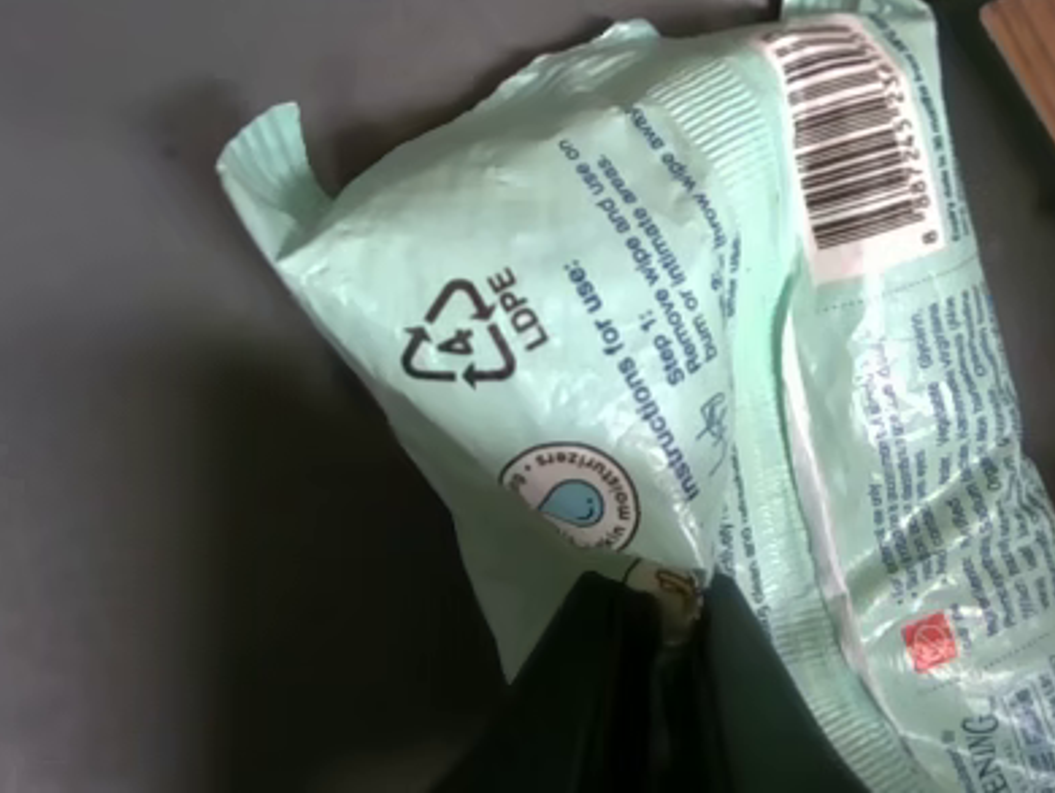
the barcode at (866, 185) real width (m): 0.014
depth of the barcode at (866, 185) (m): 0.096
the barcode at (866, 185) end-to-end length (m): 0.027
